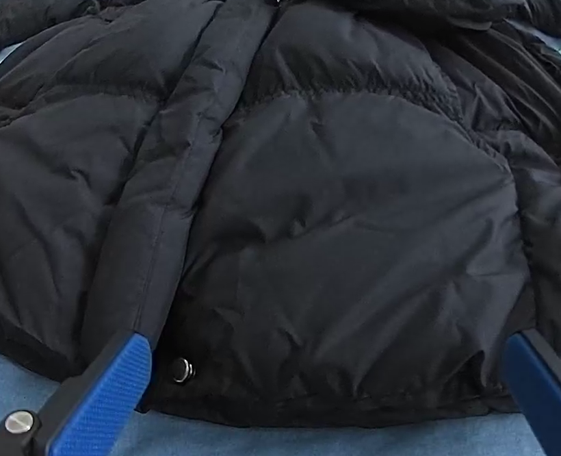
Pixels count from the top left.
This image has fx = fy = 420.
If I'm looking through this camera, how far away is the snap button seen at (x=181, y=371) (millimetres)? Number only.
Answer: 181
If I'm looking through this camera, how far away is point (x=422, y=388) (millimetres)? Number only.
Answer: 144
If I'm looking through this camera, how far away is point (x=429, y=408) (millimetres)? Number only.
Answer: 151
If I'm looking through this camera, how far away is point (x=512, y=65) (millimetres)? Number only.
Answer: 251
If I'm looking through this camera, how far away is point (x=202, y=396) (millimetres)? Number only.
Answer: 176
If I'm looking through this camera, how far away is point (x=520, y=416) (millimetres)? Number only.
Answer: 154
